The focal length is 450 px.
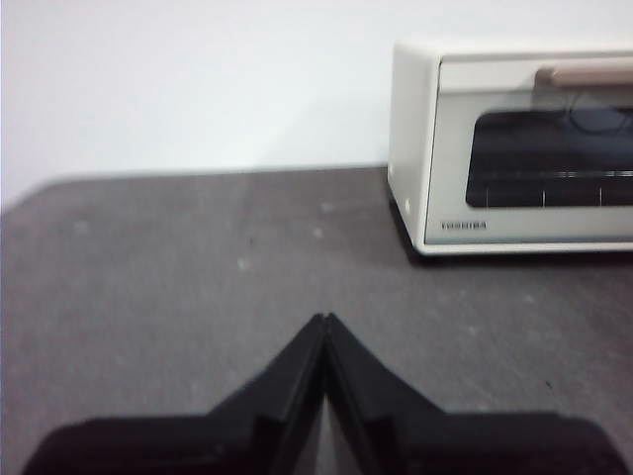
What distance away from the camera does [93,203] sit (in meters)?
0.612

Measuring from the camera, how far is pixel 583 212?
0.402m

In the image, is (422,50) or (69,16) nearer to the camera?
(422,50)

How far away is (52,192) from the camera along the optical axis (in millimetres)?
652

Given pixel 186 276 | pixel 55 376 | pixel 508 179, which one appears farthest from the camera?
pixel 186 276

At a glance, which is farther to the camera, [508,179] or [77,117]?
[77,117]

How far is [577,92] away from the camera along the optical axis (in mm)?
350

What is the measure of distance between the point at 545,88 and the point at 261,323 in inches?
11.44

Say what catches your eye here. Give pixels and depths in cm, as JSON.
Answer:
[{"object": "blue bowl", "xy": [602, 121], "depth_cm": 36.4}]

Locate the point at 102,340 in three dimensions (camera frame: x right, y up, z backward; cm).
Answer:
(-17.2, -8.0, -35.0)

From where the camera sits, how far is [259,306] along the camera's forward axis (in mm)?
389

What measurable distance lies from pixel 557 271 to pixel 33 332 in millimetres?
464

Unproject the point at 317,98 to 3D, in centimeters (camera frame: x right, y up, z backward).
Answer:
(-0.9, 21.7, -69.9)

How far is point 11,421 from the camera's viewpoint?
27.9 centimetres

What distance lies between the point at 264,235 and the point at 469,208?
0.230 m

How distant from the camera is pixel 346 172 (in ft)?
2.366

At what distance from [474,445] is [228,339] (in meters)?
0.315

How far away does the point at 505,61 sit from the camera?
0.344 m
